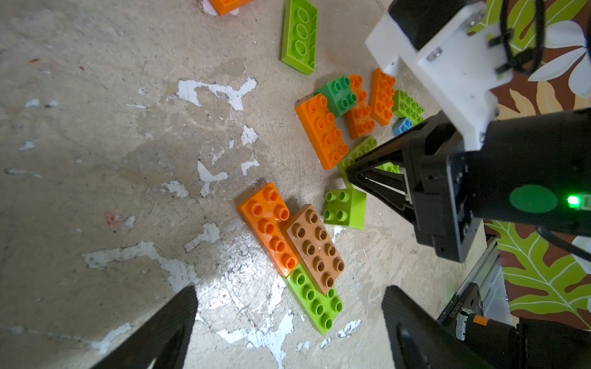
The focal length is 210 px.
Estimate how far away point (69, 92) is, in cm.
10.8
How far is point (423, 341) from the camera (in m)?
0.069
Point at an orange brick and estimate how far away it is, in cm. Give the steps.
Location: (317, 118)
Edge pixels: (308, 99), (338, 162)
Apparent span = sqrt((338 - 308)^2 + (162 - 99)^2) = 70 px
Physical span: about 6.2 cm
Depth = focal length * physical span / apparent span = 210 * 6.2 / 70 = 18.6 cm
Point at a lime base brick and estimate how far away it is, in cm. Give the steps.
Location: (323, 308)
Edge pixels: (295, 267), (333, 321)
Apparent span = sqrt((333 - 295)^2 + (321 - 267)^2) = 66 px
Physical span: about 5.8 cm
Depth = focal length * physical span / apparent span = 210 * 5.8 / 66 = 18.5 cm
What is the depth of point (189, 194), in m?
0.136
